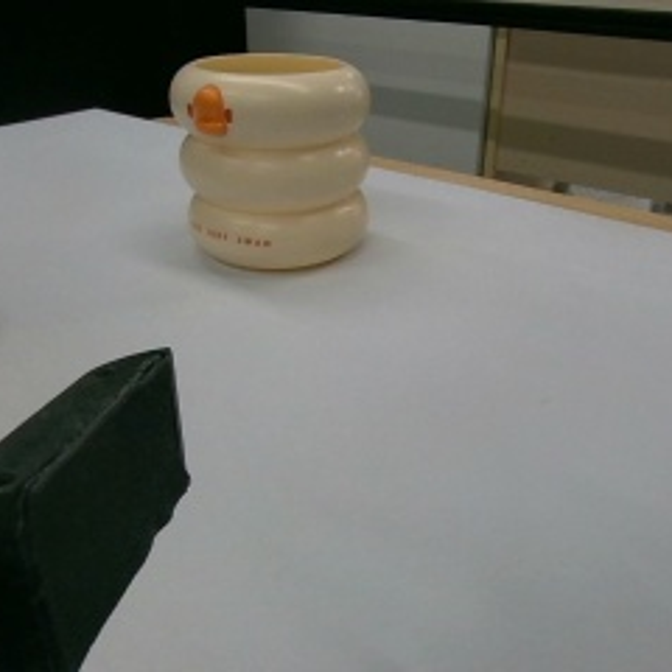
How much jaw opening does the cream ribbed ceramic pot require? Roughly 9.7 cm.
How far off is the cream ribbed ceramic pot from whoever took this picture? Roughly 28.1 cm.
